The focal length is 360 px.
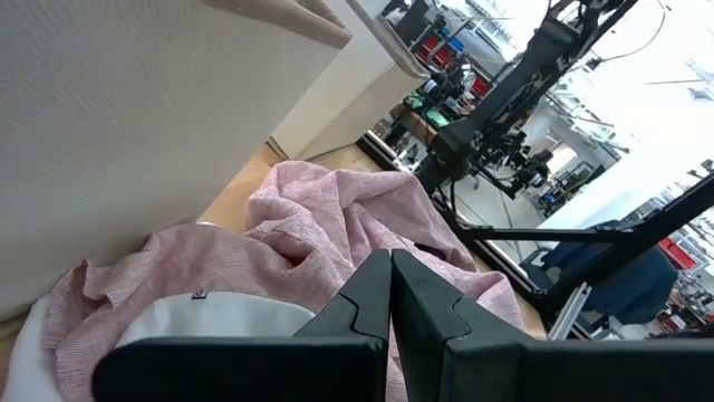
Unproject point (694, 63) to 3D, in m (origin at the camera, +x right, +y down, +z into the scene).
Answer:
(3.465, -1.462, 3.705)

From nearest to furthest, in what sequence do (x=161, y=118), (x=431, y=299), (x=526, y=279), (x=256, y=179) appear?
(x=431, y=299) → (x=161, y=118) → (x=256, y=179) → (x=526, y=279)

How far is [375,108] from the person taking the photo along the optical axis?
555 millimetres

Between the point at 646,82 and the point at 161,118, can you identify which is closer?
the point at 161,118

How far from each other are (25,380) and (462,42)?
4160 mm

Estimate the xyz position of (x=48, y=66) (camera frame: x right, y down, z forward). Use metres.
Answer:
(-0.071, -0.031, 0.081)

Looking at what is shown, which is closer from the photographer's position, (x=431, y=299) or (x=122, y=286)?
(x=431, y=299)

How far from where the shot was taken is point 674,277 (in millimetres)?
2043

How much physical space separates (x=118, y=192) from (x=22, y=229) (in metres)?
0.034

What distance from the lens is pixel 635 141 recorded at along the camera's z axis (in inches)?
161.24

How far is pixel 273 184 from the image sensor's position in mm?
324

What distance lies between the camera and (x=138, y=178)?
0.511 feet

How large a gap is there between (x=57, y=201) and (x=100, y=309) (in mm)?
71

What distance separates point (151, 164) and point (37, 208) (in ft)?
0.140

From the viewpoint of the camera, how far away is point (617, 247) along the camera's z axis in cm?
68.6

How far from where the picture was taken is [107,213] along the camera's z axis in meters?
0.162

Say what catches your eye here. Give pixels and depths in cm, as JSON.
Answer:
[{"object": "pink shirt", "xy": [336, 212], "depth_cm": 31.5}]

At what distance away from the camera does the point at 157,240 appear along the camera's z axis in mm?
227
